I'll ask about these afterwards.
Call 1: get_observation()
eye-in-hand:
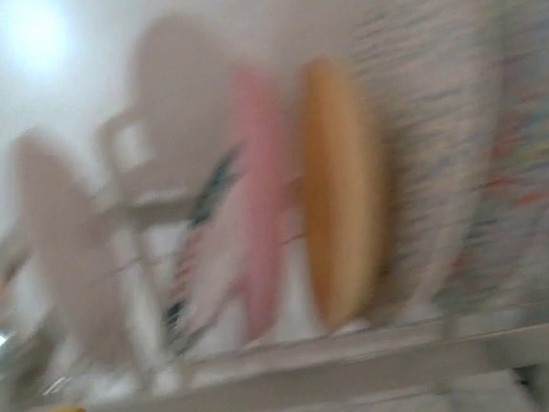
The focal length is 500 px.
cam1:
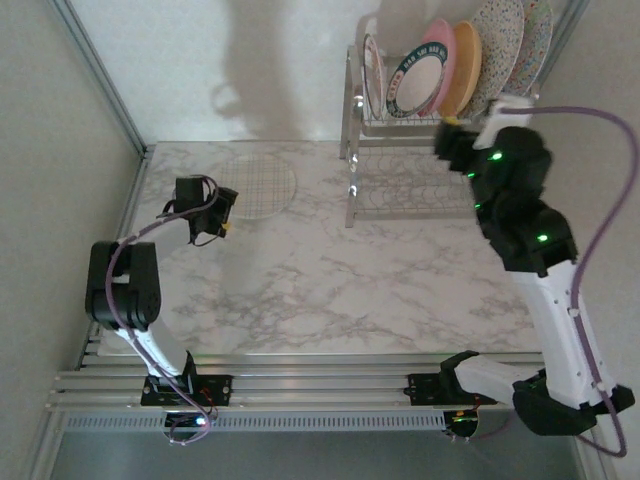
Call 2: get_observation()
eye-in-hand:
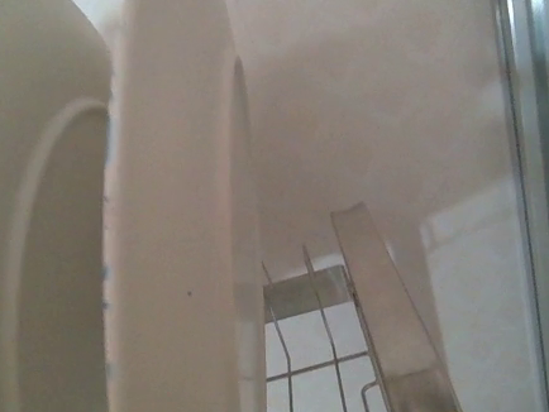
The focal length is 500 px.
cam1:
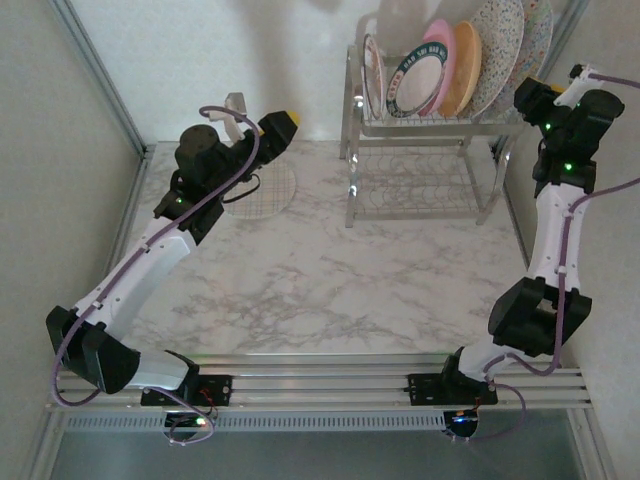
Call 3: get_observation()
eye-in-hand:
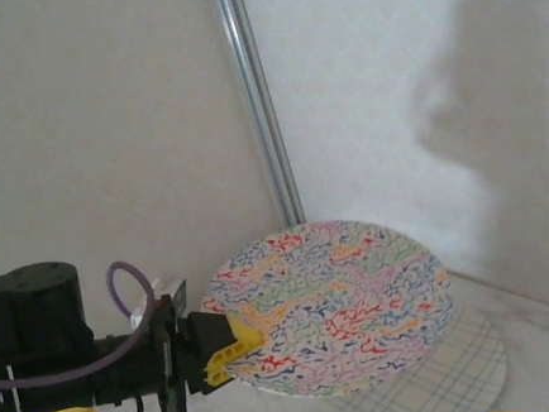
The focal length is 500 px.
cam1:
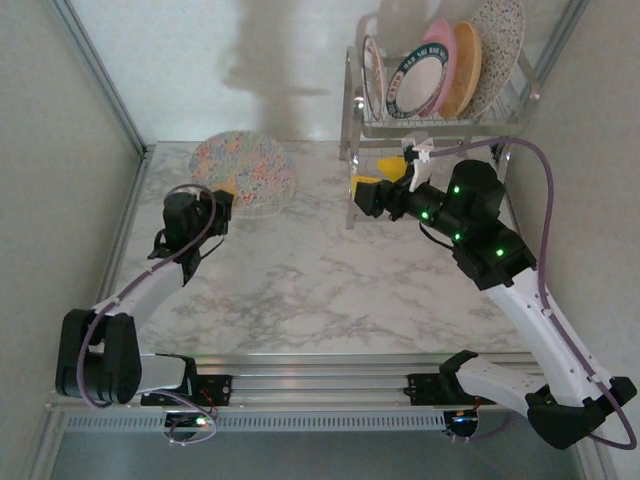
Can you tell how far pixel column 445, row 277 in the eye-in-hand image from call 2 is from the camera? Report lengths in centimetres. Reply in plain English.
Roughly 40.8 centimetres from the viewpoint.
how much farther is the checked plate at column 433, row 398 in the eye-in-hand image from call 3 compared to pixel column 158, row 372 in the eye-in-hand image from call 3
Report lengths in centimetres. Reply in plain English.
Roughly 15.1 centimetres farther from the camera.
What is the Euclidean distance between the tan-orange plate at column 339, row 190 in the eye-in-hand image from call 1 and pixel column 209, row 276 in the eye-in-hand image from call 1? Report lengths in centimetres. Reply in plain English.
~17.4 centimetres
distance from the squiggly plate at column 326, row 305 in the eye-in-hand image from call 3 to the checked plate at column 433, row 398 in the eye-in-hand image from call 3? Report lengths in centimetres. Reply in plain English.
Approximately 19.8 centimetres.
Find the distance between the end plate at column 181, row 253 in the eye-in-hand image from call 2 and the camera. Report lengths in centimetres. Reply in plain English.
About 7.9 centimetres.
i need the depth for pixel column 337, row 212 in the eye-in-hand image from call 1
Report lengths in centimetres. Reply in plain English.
27.0 centimetres, roughly.
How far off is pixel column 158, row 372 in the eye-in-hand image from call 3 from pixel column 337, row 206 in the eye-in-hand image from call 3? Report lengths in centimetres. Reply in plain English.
~56.6 centimetres
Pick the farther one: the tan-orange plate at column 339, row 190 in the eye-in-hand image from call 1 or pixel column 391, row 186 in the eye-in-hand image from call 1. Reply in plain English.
Pixel column 391, row 186 in the eye-in-hand image from call 1 lies farther out.
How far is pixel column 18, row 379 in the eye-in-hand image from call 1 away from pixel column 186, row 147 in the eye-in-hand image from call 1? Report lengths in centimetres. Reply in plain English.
Close to 29.4 centimetres.
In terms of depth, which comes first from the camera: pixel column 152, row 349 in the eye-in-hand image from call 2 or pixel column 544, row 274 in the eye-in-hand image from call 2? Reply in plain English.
Pixel column 152, row 349 in the eye-in-hand image from call 2, by the look of it.
